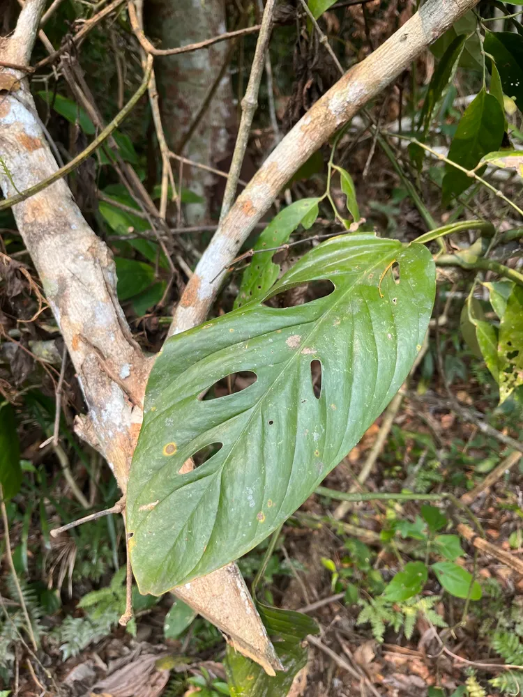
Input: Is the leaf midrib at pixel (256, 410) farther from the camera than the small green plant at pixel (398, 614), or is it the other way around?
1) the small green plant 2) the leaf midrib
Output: 1
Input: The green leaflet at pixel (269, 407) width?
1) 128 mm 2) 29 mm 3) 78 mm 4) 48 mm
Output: 1
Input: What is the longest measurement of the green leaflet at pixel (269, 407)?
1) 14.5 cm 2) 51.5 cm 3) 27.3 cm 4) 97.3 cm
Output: 3
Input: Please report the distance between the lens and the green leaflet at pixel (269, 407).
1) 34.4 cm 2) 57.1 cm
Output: 1
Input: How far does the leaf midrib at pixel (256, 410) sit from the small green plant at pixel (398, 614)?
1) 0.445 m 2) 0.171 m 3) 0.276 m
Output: 1
